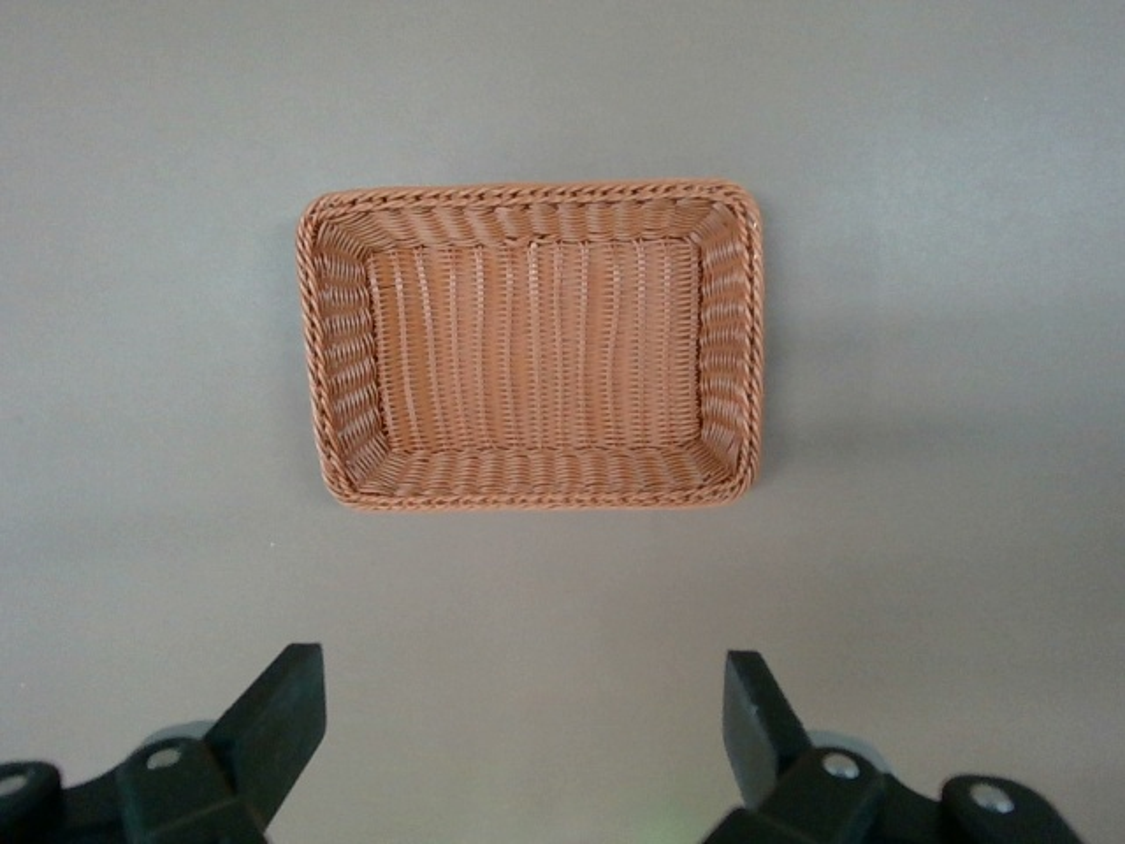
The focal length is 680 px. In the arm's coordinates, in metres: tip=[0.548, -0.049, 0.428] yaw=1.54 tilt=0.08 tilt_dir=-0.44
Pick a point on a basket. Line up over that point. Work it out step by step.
Basket: pixel (529, 192)
Going straight down, the gripper lands at: (571, 423)
Gap right in the image ≈ -0.026 m
Gap up in the image ≈ 0.179 m
Image right, in the arm's axes = (cos(yaw), sin(yaw)) = (cos(1.54), sin(1.54)) = (0.031, 1.000)
Image up, in the arm's axes = (-sin(yaw), cos(yaw)) = (-1.000, 0.031)
Move = gap right × image right + gap up × image up = -0.026 × (0.031, 1.000) + 0.179 × (-1.000, 0.031) = (-0.180, -0.020) m
New position = tip + move = (0.548, -0.049) + (-0.180, -0.020) = (0.368, -0.069) m
Length of the move = √((-0.180)² + (-0.020)²) = 0.181 m
Lined up already (within 0.02 m)? 0.181 ≥ 0.02, so no
